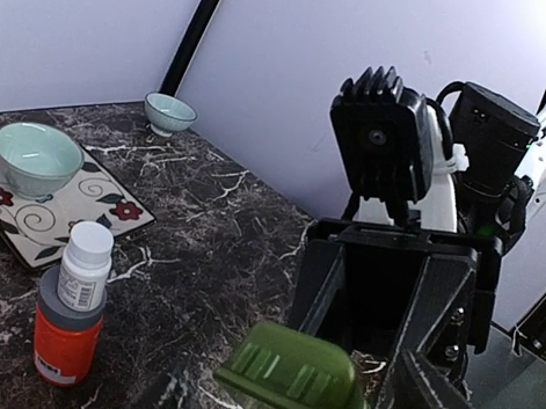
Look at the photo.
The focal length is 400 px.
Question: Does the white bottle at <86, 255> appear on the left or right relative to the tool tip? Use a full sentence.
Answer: To reach the white bottle at <86, 255>, the hand has to go left.

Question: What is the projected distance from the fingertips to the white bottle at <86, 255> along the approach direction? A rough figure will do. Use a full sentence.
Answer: Only counting the approach direction, the white bottle at <86, 255> is forward of the fingertip plane by 11 centimetres.

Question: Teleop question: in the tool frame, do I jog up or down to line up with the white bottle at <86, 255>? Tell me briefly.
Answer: Move the gripper down.

